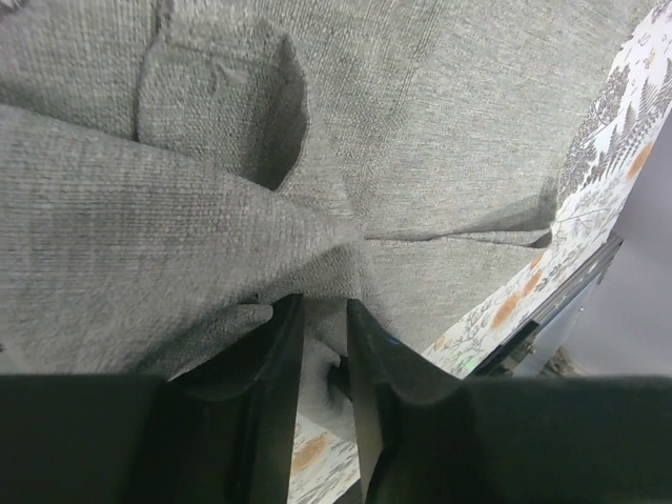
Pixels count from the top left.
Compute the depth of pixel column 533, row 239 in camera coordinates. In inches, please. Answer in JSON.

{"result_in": 10.4}

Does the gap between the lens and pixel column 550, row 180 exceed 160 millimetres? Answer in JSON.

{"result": true}

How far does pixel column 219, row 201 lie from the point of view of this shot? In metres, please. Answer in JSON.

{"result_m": 0.093}

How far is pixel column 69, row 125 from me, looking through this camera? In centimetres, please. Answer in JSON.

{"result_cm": 7.5}

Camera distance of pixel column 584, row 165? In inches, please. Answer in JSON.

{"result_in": 12.4}

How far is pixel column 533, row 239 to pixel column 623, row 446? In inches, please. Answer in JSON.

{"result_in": 10.2}

